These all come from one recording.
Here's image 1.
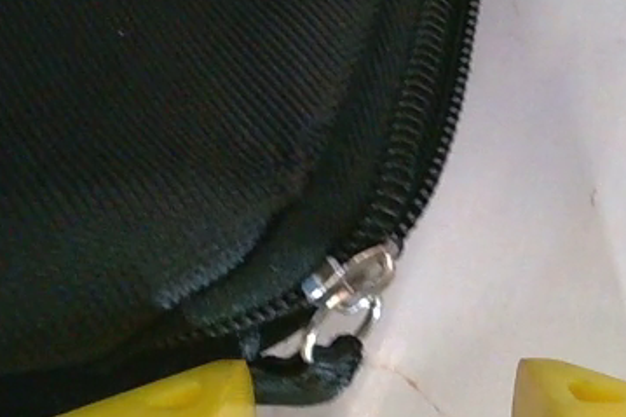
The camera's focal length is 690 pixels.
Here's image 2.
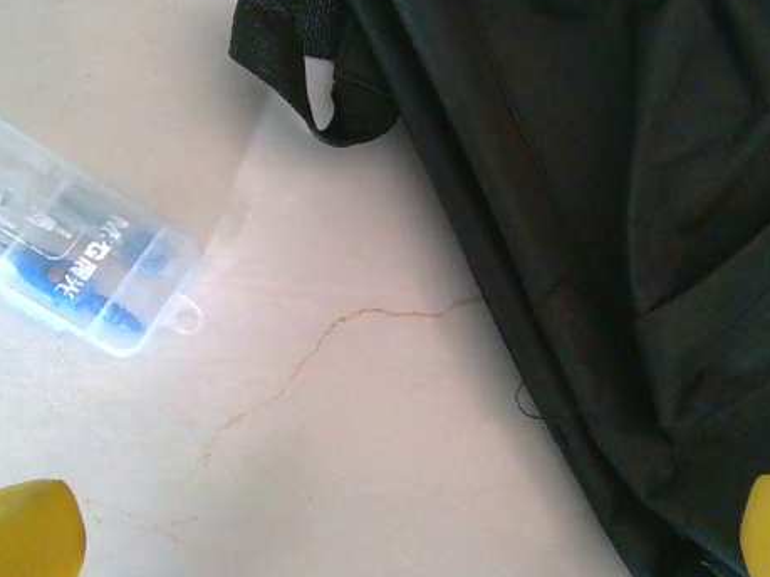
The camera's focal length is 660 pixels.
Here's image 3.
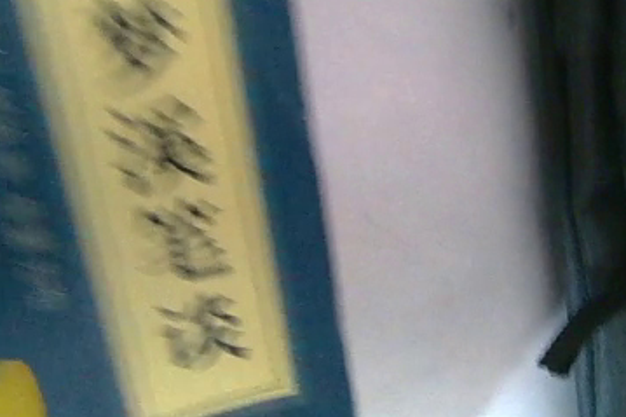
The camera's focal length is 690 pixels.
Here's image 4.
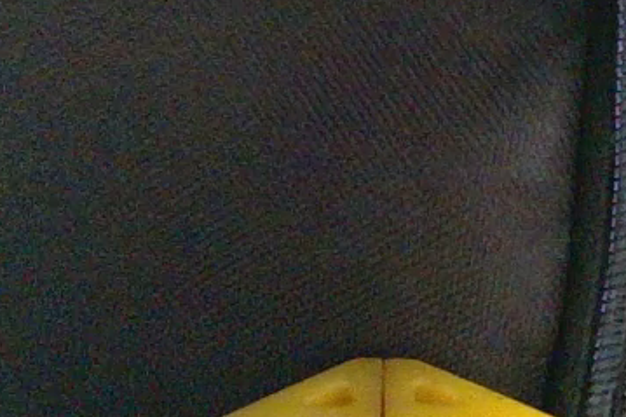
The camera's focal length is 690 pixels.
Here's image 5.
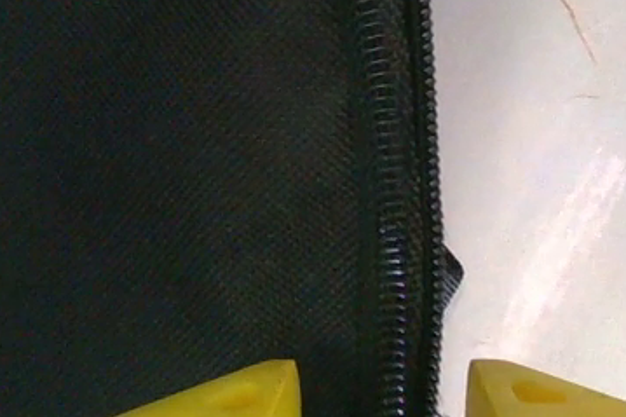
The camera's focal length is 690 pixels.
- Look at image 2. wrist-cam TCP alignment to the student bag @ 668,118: 85 mm to the right / 23 mm up
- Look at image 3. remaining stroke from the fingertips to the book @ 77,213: 31 mm
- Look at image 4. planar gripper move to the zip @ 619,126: 34 mm to the right / 31 mm up
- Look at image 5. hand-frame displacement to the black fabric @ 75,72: 68 mm to the left / 20 mm up / 73 mm forward
